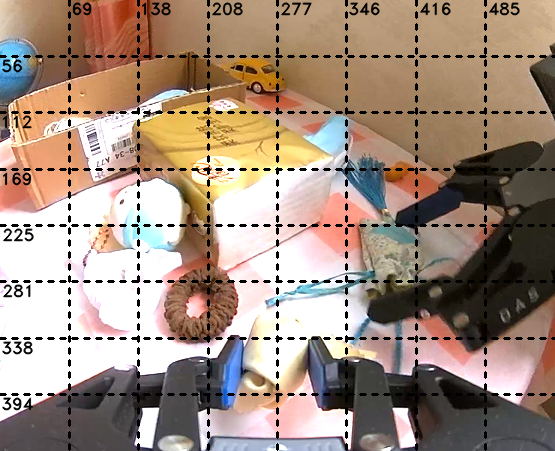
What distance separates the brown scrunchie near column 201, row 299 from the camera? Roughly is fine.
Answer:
0.20 m
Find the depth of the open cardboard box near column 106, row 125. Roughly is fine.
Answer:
0.25 m
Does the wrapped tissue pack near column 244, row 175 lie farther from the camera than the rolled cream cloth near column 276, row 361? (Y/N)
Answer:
Y
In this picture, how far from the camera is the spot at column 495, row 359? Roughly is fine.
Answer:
0.18 m
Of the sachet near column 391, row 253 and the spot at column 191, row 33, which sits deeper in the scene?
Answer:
the spot at column 191, row 33
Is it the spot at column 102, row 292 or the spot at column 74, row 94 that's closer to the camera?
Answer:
the spot at column 102, row 292
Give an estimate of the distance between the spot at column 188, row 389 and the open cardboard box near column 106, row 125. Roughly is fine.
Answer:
0.24 m
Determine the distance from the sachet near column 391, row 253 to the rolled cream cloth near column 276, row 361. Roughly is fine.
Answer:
0.12 m
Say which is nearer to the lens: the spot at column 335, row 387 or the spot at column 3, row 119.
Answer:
the spot at column 335, row 387
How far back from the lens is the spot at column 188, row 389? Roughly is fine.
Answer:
0.08 m
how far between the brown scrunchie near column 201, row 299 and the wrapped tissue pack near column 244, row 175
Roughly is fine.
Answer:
0.08 m
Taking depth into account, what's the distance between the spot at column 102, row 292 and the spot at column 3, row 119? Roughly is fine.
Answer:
1.14 m
